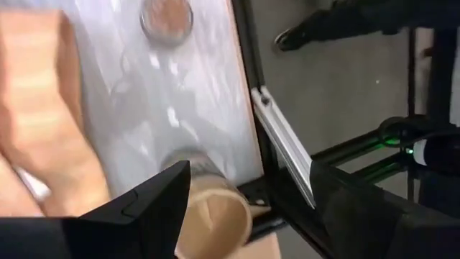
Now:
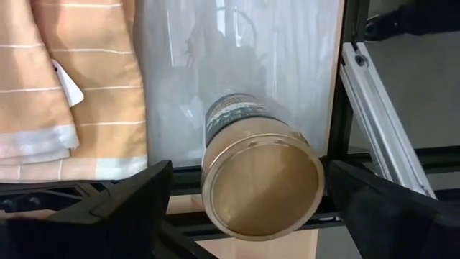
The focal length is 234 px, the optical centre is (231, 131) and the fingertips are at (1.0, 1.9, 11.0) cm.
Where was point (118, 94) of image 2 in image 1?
[80, 177]
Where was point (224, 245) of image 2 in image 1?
out of view
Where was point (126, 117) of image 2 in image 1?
[91, 195]
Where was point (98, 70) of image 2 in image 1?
[56, 160]
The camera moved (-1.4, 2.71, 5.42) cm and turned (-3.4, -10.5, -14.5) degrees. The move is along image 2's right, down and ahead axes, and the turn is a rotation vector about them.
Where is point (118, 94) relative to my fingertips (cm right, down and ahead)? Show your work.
In image 1: (80, 177)
Lens distortion: small
Corrected for the turn = (80, 177) rotated by (3.4, 10.5, 14.5) degrees = (131, 129)
Parallax in y = 129 - 94 = 35 px
Pixels from centre = 129 - 131 = -2 px
Depth = (focal length × move down - pixels from centre × move ahead) / parallax = (234 × 2.71 - (-2) × 5.42) / 35 = (634.14 - (-10.84)) / 35 = 644.98 / 35 = 18.4 cm
Right of the camera = (x - centre x) × depth / focal length = (118 - 231) × 18.4 / 234 = -8.9 cm
Down from the camera = (y - centre y) × depth / focal length = (94 - 131) × 18.4 / 234 = -2.9 cm
From the fingertips = (right, down, depth) - fingertips = (-8.9, -2.9, 18.4) - (1.0, 1.9, 11.0) = (-9.9, -4.8, 7.4) cm
Is that point where the fingertips would close? no
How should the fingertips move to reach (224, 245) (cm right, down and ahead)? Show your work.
In image 1: out of view, so can't triangulate
Depth by eye ≈ 24.4 cm
Right of the camera = (x - centre x) × depth / focal length = (224 - 231) × 24.4 / 234 = -0.7 cm
Down from the camera = (y - centre y) × depth / focal length = (245 - 131) × 24.4 / 234 = 11.9 cm
From the fingertips = (right, down, depth) - fingertips = (-0.7, 11.9, 24.4) - (1.0, 1.9, 11.0) = (-1.7, 10.0, 13.4) cm
Is that point where the fingertips would close? no
